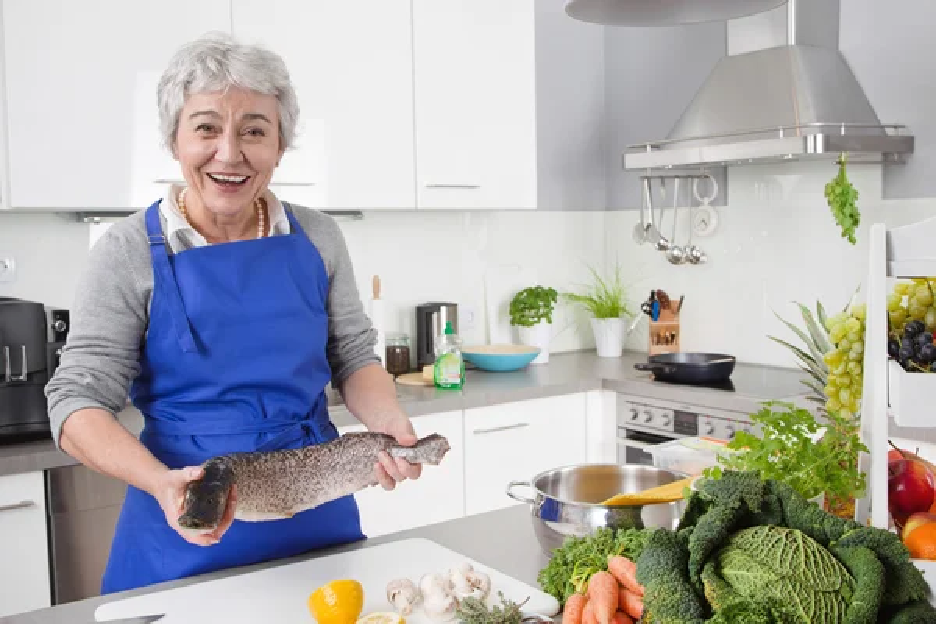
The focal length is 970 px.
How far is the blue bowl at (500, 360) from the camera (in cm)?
377.4
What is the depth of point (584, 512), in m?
1.567
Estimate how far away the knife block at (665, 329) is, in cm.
406.2
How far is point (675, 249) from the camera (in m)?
4.008
